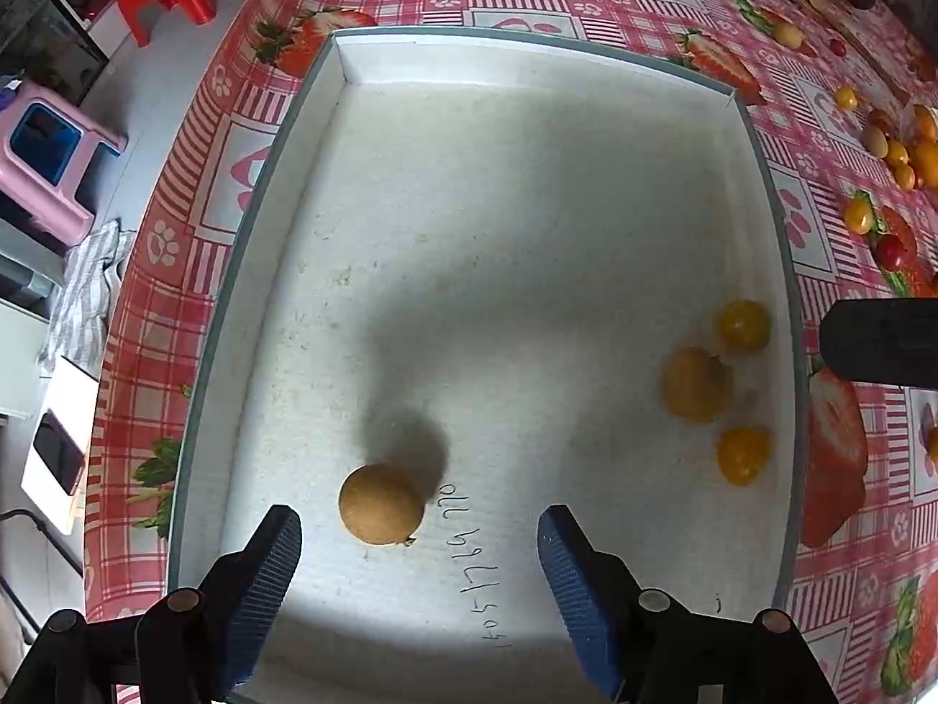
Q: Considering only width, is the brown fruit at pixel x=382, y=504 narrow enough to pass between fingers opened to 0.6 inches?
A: no
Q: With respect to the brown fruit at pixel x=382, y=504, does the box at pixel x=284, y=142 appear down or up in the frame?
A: up
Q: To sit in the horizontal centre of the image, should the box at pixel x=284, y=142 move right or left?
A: right
